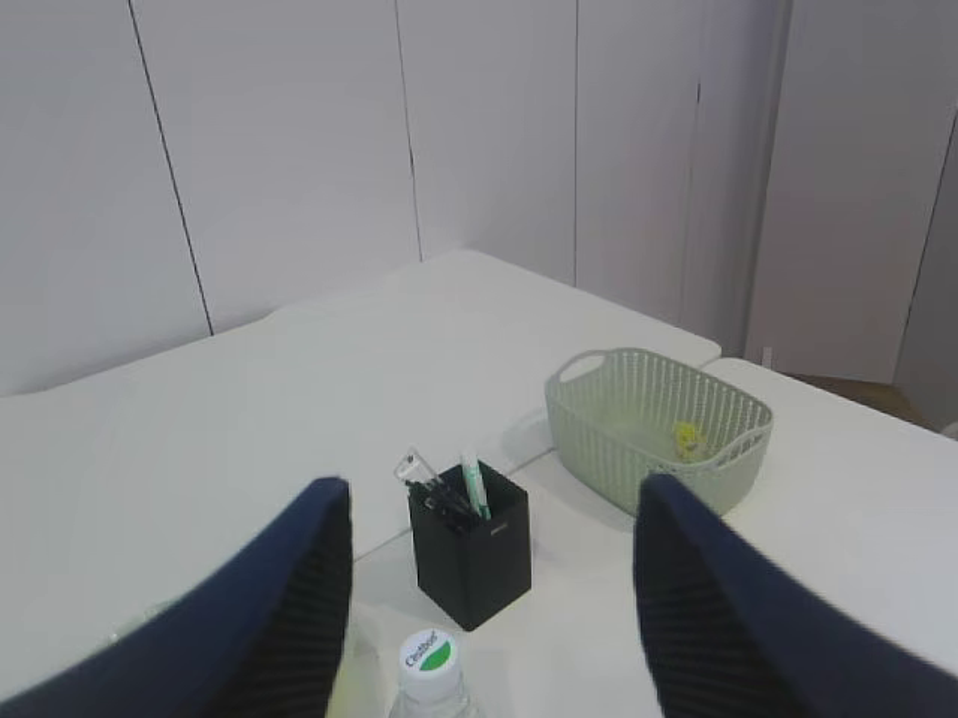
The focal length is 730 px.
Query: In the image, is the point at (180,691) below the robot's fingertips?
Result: yes
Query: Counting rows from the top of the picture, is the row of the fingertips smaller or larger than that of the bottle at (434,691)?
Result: smaller
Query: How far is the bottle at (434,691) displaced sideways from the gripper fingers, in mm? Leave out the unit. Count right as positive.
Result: -27
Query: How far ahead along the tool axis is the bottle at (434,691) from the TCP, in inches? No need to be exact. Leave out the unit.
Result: 7
